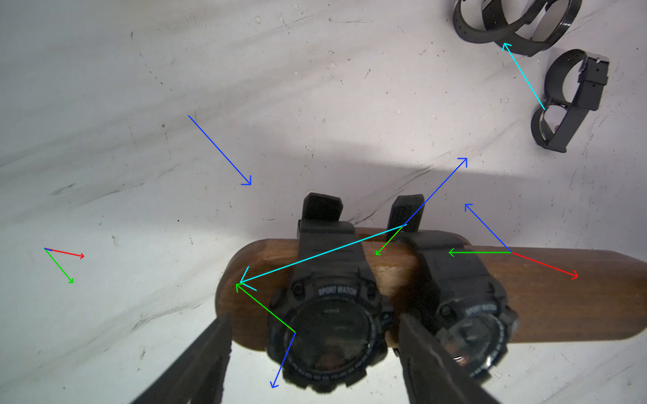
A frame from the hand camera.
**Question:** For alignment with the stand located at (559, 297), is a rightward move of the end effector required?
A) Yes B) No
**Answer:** A

